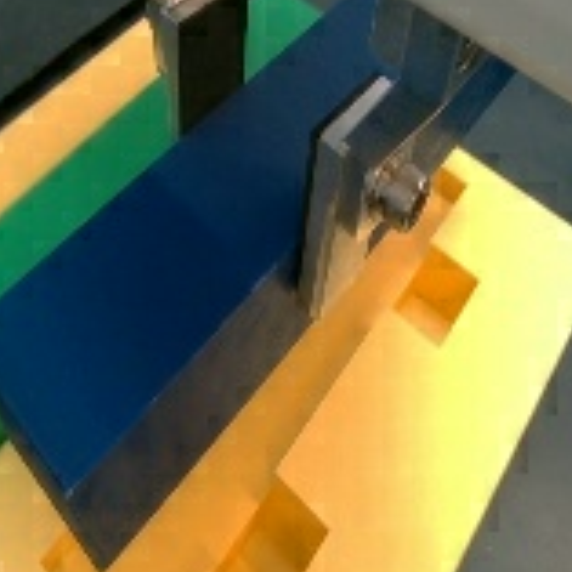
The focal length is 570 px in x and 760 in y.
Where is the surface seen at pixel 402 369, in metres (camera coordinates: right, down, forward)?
(0.042, 0.023, 0.212)

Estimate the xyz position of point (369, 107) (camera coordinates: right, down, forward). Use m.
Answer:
(0.016, -0.026, 0.115)

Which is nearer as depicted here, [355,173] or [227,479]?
[355,173]

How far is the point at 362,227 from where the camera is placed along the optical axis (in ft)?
0.386

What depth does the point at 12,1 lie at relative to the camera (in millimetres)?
330

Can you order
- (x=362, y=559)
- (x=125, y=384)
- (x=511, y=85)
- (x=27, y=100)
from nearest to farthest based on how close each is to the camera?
(x=125, y=384) < (x=362, y=559) < (x=27, y=100) < (x=511, y=85)

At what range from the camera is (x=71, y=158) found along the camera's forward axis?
20.8cm

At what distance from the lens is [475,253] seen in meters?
0.243

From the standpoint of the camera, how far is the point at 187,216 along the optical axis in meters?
0.129

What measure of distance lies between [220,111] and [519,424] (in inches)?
5.27

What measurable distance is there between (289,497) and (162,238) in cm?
9.2

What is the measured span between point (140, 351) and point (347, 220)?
46 millimetres

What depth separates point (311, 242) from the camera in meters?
0.123

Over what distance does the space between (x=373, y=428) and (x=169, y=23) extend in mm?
121

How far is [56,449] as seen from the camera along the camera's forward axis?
0.097 meters

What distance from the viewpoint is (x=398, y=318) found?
0.730ft

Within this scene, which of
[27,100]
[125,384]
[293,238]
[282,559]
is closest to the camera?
[125,384]

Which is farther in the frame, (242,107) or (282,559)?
(282,559)

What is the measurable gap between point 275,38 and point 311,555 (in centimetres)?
16.2

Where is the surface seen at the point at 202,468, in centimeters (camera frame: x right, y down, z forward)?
(-2.9, 4.8, 19.6)

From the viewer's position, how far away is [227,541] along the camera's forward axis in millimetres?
185

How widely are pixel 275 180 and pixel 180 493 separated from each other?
0.096 metres
